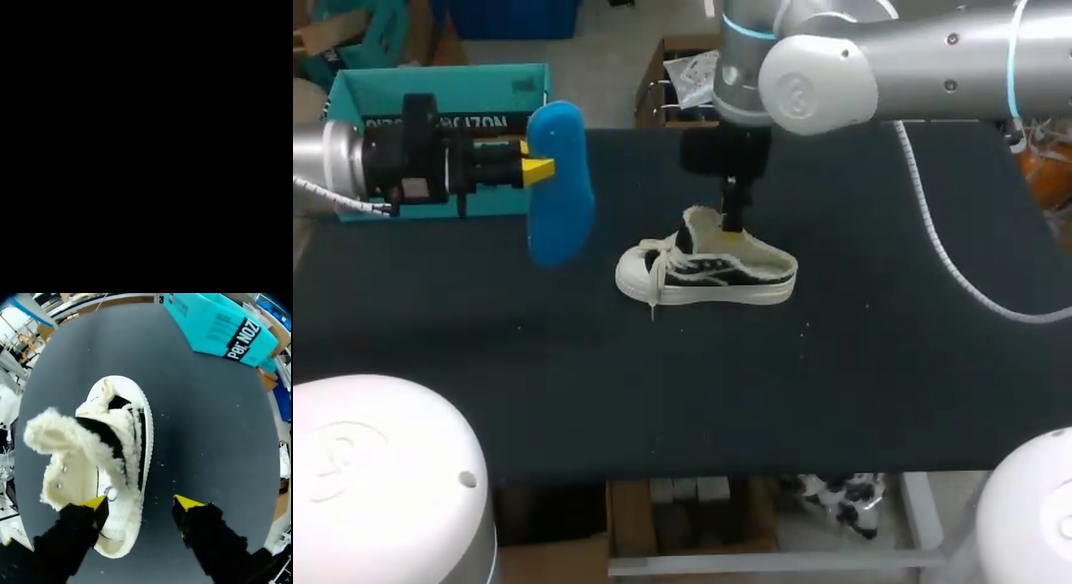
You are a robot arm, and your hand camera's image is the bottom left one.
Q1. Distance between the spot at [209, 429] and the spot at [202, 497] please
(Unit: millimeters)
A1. Close to 112mm.

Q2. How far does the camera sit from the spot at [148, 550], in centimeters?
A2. Its depth is about 15.7cm.

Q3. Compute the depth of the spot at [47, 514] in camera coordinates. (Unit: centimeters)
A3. Approximately 16.7cm.

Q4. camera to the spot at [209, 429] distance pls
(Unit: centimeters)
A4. Roughly 19.4cm.

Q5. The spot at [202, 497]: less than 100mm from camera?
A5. No

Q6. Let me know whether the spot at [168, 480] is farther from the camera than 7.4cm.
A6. Yes

